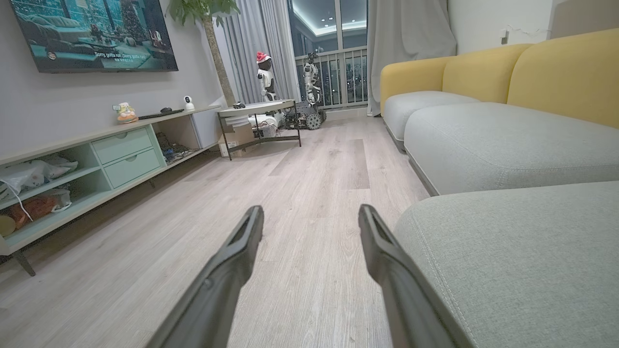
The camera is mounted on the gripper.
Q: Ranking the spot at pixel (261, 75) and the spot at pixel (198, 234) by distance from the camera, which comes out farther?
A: The spot at pixel (261, 75).
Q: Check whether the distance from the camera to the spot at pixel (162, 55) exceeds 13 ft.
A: No.
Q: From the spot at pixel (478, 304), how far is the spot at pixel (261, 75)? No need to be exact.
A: Around 11 ft.
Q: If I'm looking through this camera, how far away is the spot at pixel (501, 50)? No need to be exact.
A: Around 5 ft.
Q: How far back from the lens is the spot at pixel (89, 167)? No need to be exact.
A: Around 4 ft.
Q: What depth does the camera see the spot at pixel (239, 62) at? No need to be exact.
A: Around 11 ft.
